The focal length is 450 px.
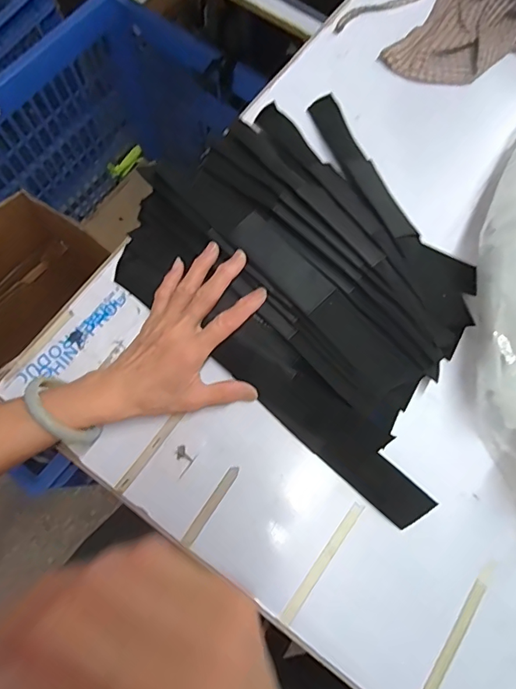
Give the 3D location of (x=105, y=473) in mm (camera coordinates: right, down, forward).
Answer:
(-136, 115, 402)

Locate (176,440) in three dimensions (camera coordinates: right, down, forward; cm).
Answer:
(-7.4, 8.8, 41.1)

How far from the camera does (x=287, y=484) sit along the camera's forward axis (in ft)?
1.324

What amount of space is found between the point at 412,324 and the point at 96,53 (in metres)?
1.007

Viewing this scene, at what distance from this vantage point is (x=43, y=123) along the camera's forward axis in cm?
99.7

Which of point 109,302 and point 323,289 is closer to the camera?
point 323,289

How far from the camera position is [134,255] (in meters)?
0.458

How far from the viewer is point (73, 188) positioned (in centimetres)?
130.3

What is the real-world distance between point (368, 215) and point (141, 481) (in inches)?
13.14

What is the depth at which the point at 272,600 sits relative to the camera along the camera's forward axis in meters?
0.374

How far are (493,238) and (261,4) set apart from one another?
536mm

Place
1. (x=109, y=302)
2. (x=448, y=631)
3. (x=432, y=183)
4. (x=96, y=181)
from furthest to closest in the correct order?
(x=96, y=181), (x=432, y=183), (x=109, y=302), (x=448, y=631)

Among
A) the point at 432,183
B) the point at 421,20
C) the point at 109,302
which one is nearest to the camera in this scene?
the point at 109,302

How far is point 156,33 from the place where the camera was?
1.002m

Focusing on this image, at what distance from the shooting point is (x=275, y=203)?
0.427 m

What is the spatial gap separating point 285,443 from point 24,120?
0.935 m

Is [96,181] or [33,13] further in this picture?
[96,181]

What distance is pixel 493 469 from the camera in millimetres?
400

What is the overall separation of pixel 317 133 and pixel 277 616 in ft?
1.583

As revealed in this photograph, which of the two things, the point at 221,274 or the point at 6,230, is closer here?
the point at 221,274

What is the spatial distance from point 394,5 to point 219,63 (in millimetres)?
439

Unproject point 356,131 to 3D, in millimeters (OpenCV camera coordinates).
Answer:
(111, -240, 511)

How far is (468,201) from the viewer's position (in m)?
0.498
